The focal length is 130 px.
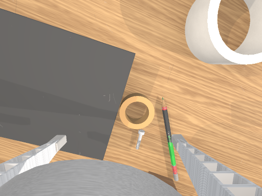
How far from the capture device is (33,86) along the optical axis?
0.141 m

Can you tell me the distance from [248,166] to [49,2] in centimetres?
38.7

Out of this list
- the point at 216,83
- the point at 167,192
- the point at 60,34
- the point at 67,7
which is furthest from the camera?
the point at 216,83

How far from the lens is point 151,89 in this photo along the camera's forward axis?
0.186m

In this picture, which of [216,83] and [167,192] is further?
[216,83]

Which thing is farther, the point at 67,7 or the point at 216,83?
the point at 216,83

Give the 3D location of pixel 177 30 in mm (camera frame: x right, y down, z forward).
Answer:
(59, -86, 168)

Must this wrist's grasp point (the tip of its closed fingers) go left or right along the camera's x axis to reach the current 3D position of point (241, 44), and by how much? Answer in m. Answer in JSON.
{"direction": "right", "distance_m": 0.160}

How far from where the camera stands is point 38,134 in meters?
0.155

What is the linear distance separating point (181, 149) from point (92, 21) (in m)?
0.171

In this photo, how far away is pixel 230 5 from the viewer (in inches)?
6.44

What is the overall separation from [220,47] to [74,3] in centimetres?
17.0

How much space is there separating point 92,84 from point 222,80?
0.586 ft

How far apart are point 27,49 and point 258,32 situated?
0.260 meters

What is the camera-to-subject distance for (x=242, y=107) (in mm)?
199

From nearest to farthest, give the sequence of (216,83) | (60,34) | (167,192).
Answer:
(167,192)
(60,34)
(216,83)

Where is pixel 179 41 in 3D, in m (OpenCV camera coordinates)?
(0.064, -0.074, 0.172)

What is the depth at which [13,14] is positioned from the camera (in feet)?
0.404

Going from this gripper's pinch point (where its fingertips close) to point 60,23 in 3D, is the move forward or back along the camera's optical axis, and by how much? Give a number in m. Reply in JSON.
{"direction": "forward", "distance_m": 0.031}

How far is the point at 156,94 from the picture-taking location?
0.188 m

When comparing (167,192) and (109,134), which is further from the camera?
(109,134)

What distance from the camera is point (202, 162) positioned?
3.10 inches

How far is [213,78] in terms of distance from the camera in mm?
186

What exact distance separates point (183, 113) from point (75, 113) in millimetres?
151

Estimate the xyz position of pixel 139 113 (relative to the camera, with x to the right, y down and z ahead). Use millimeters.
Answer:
(13, 23, 195)

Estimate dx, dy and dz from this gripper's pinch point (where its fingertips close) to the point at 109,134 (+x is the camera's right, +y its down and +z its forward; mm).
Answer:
(-14, 4, 28)

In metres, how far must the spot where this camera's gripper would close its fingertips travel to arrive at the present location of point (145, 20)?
0.145
